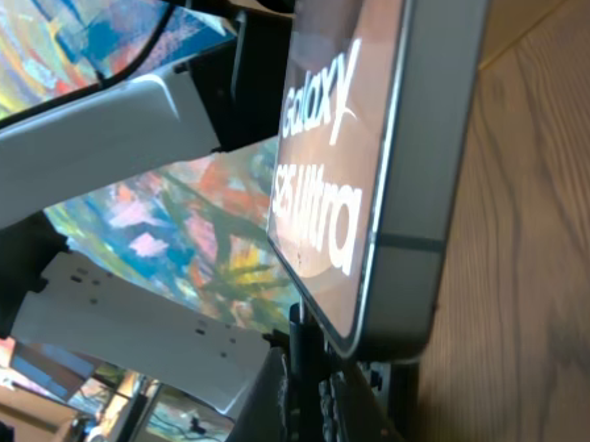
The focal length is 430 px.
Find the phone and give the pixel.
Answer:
(353,157)

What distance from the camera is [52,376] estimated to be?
6.865 ft

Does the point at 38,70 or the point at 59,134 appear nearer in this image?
the point at 59,134

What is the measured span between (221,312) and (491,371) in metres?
1.249

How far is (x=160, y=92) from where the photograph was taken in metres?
0.242

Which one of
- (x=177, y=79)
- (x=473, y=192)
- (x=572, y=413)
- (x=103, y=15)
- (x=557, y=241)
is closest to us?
(x=177, y=79)

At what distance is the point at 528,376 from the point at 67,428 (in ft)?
13.288

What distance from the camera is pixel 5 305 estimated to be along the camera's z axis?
29.1cm

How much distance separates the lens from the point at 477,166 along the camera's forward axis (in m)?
0.562

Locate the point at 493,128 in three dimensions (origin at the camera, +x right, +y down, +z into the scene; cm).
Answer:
(26.8, -12.6, 57.5)

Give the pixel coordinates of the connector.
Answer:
[306, 347]

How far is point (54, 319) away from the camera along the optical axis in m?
0.308

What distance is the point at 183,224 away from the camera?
1223 millimetres

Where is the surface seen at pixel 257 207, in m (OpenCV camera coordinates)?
(-0.095, -0.035, 1.091)

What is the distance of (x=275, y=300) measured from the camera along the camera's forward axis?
138.9cm

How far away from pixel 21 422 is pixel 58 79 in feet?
12.045

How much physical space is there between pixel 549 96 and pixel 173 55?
63.6 cm

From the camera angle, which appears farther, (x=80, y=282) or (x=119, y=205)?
(x=119, y=205)

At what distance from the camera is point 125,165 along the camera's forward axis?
0.860ft
